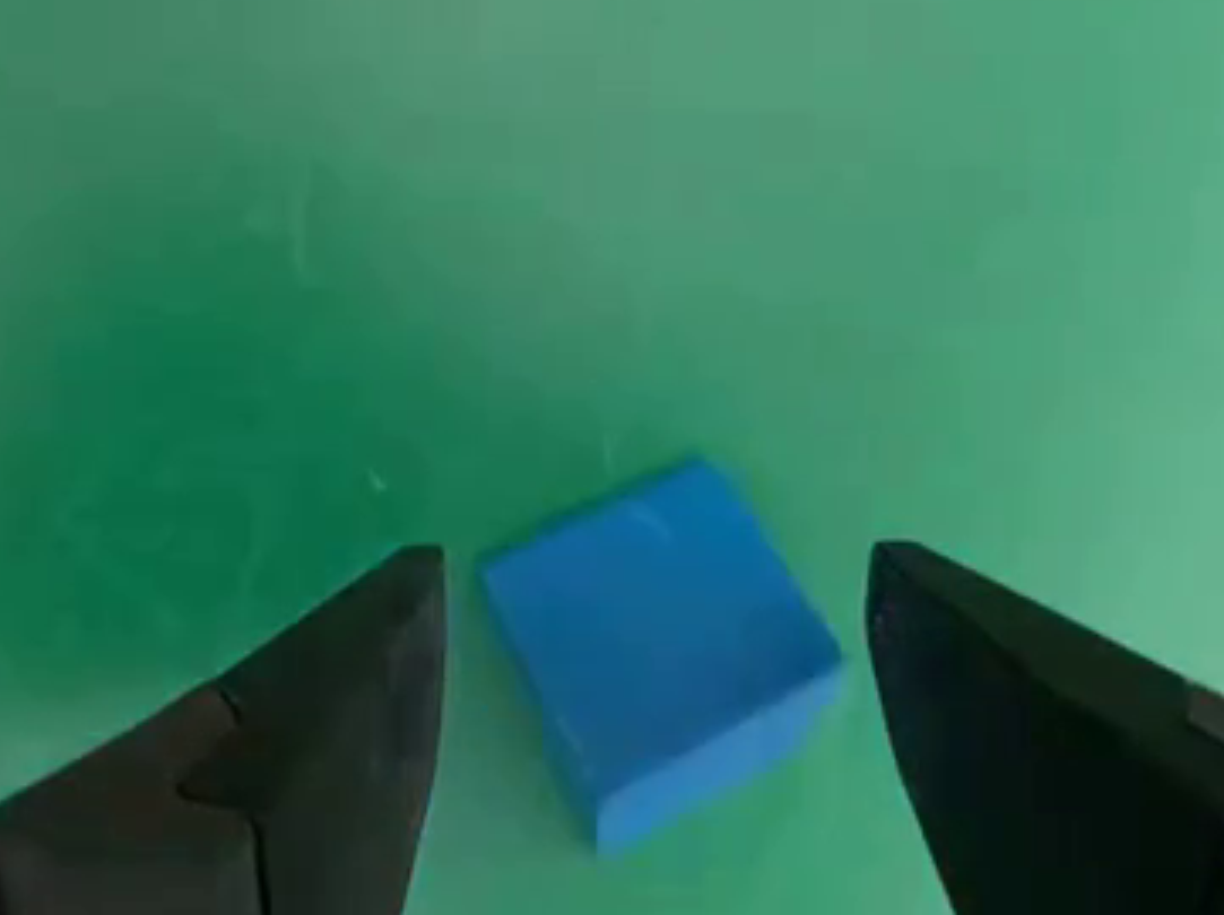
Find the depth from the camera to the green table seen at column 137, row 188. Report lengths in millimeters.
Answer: 109 mm
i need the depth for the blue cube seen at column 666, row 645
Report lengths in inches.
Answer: 4.7 in
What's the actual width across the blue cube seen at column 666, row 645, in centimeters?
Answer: 3.2 cm
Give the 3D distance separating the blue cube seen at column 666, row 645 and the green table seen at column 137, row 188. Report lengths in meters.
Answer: 0.073 m
